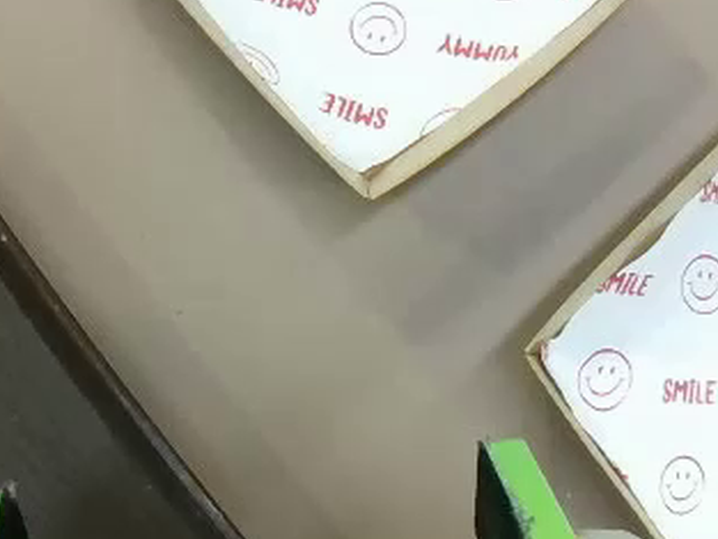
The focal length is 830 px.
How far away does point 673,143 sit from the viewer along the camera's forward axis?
252 mm

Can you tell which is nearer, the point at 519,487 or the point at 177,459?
the point at 519,487

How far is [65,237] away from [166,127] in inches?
1.85

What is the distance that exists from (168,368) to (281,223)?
0.181 ft

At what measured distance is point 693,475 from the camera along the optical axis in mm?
243

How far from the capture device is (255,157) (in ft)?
0.82

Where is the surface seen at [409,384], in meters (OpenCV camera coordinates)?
(0.015, 0.034, 0.244)

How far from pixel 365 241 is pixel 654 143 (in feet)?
0.32

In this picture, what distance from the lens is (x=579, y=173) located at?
251 millimetres

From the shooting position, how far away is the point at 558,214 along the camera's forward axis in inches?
9.82

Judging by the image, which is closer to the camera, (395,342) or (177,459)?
(177,459)

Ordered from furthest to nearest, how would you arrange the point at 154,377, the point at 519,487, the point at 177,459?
the point at 154,377 → the point at 177,459 → the point at 519,487

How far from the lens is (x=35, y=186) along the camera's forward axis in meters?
0.25

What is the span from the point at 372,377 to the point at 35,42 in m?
0.15

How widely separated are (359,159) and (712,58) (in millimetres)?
125

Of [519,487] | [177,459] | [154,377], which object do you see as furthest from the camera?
[154,377]

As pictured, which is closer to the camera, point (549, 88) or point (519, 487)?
point (519, 487)

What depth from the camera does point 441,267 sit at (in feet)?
0.81

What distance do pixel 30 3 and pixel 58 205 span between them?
2.84 inches

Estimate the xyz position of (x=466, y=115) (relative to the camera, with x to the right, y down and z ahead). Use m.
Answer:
(0.033, -0.046, 0.248)

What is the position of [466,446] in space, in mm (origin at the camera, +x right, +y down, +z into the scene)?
(33, 52, 243)

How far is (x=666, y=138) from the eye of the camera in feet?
0.83

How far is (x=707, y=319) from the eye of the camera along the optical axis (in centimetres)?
24.8
